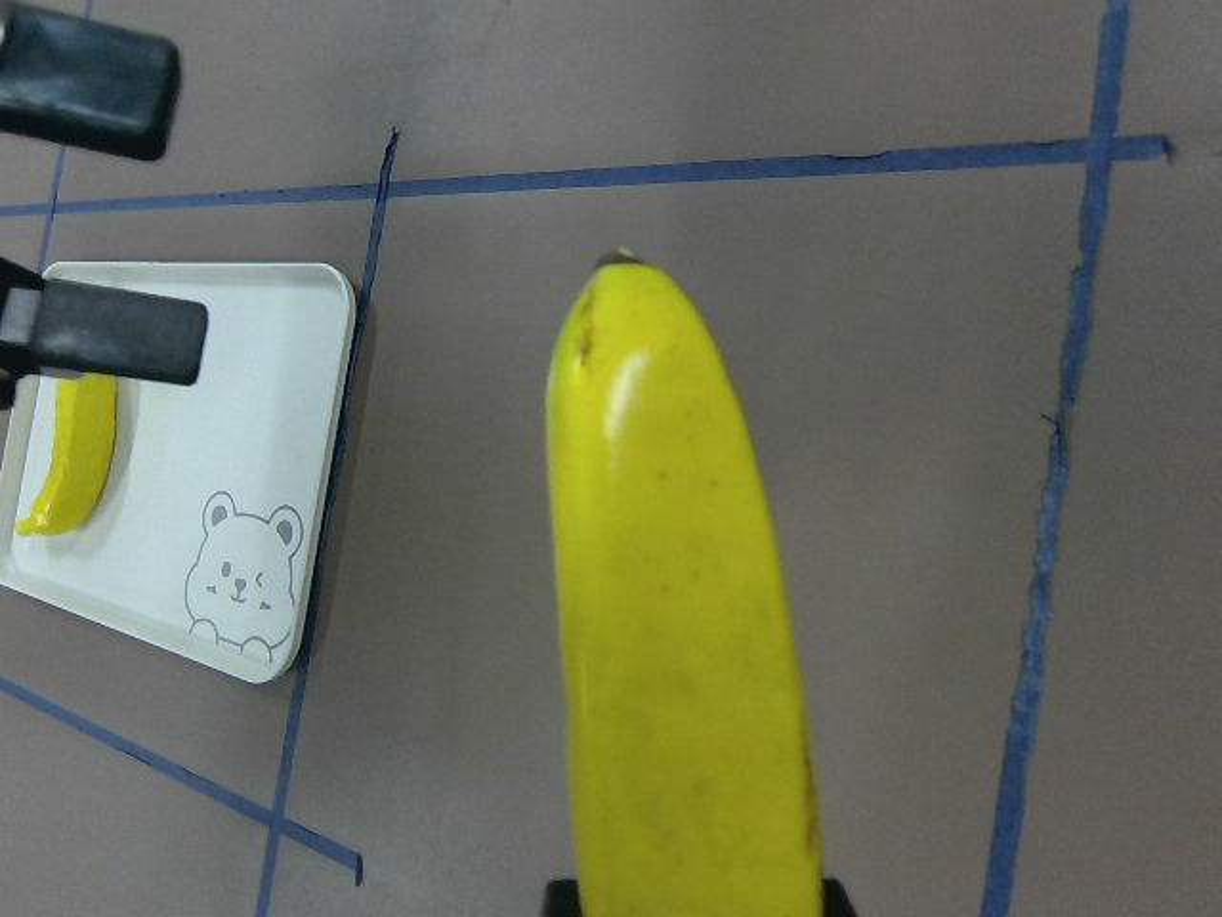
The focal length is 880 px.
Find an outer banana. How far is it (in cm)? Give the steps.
Position in the image: (690, 768)
Edge pixels: (560, 599), (781, 580)
Size in the image = √((781 - 560)² + (599 - 580)²) = 222 px
True size ≈ 3.2 cm
Distance from the camera = focal length × true size / size in the image = 880 × 3.2 / 222 = 12.7 cm
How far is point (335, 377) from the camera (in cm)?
55.0
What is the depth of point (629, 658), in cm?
12.2
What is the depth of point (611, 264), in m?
0.146
